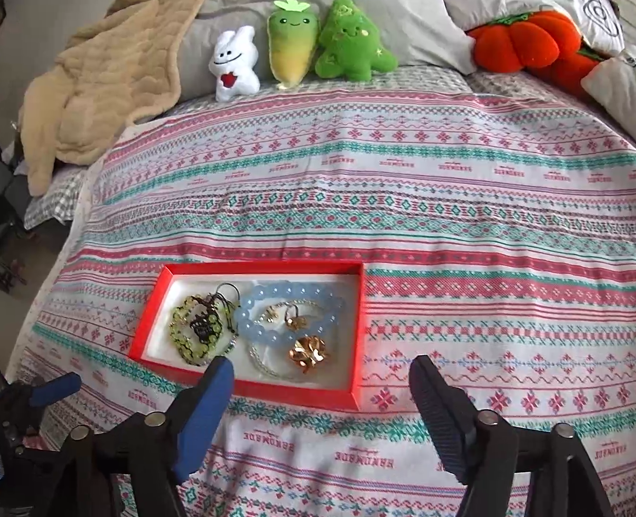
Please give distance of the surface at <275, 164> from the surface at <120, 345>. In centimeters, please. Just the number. 30
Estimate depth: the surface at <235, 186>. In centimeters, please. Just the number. 36
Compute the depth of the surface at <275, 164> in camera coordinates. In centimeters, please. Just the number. 38
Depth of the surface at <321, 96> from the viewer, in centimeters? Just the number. 42
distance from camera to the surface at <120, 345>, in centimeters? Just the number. 24
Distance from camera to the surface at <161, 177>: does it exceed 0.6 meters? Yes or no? No.
